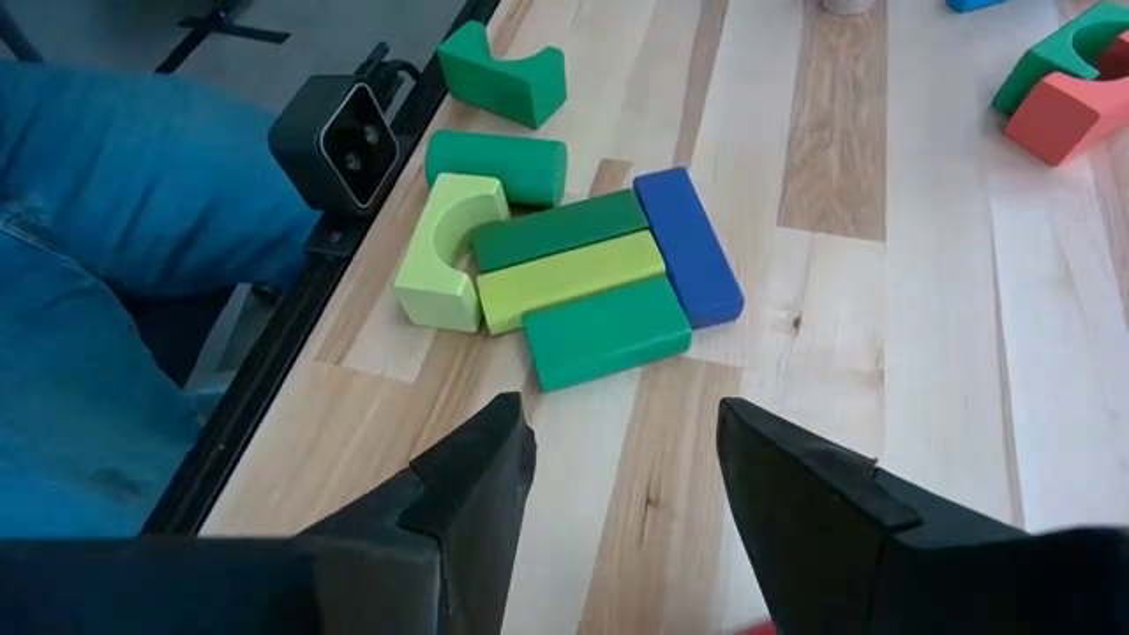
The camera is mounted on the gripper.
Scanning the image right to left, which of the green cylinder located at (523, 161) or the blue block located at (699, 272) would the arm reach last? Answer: the green cylinder
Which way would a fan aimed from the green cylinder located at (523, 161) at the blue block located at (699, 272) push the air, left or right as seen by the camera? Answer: right
